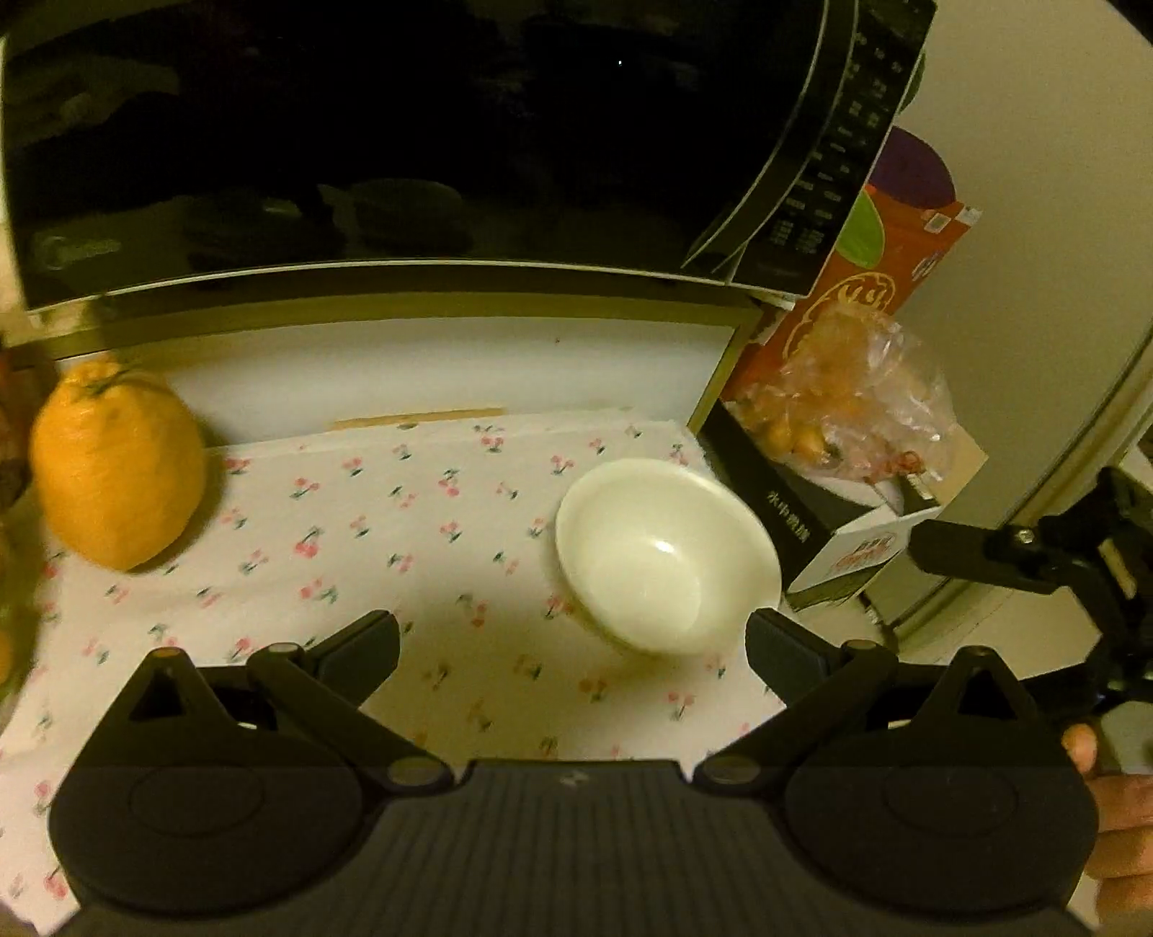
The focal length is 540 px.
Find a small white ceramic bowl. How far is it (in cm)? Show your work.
Position in the image: (667, 556)
Edge pixels: (595, 468), (732, 642)
Span in pixels = √((732 − 595)² + (642 − 468)²) = 221 px
True span ≈ 11.5 cm
Distance from the camera = focal length × true span ÷ span in pixels = 540 × 11.5 ÷ 221 = 28.1 cm
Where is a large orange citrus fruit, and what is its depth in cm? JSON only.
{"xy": [116, 476], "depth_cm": 16.5}
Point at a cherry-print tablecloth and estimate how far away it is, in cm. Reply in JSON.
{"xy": [404, 520], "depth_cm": 27.8}
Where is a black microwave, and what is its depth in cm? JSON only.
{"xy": [404, 138], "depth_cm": 16.9}
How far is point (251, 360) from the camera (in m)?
0.263
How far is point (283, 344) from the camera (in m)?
0.266
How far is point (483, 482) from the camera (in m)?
0.312
